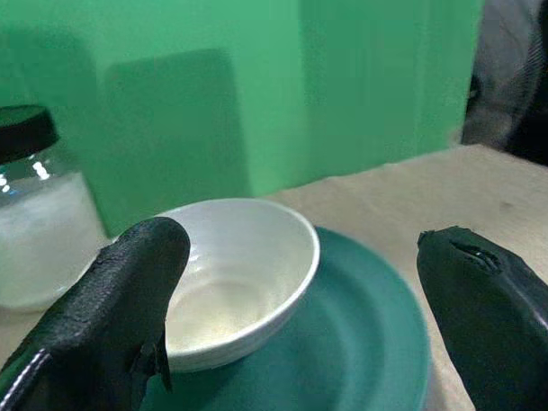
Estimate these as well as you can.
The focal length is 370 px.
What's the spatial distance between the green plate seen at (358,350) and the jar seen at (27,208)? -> Roughly 262 mm
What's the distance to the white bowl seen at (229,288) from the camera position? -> Roughly 285 mm
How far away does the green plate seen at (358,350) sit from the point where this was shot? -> Roughly 226 mm
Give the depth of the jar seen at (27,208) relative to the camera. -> Roughly 278 mm
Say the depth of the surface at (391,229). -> Roughly 377 mm
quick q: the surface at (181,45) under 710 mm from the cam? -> Yes
